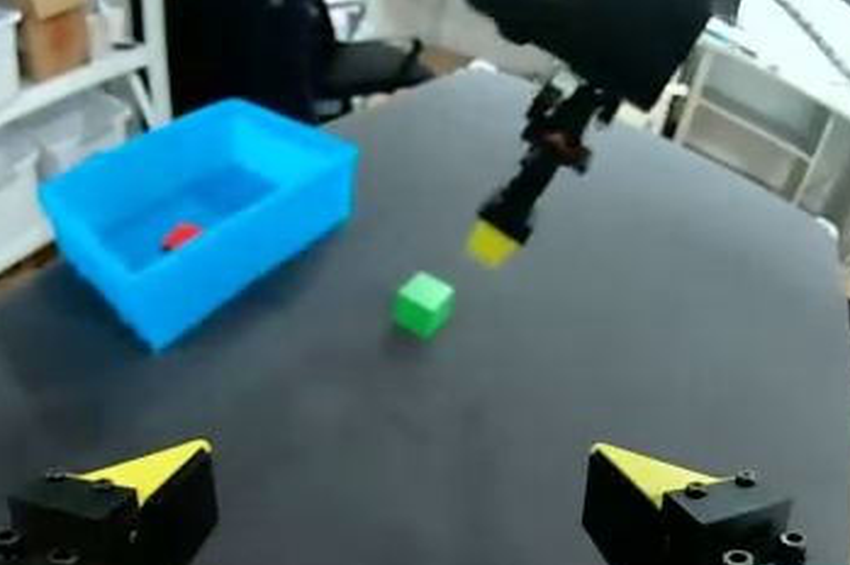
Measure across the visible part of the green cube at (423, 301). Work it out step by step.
Physical span ≈ 4.4 cm
Opposite edges: (407, 330), (438, 277)
Apparent span = sqrt((438 - 407)^2 + (330 - 277)^2) = 61 px
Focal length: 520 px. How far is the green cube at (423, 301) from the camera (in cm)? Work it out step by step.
Distance = focal length * physical span / apparent span = 520 * 4.4 / 61 = 37.5 cm
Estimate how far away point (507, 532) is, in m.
0.260
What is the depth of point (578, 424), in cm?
32.2
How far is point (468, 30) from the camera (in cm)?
313.9
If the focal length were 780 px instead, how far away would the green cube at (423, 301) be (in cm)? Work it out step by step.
Distance = focal length * physical span / apparent span = 780 * 4.4 / 61 = 56.3 cm
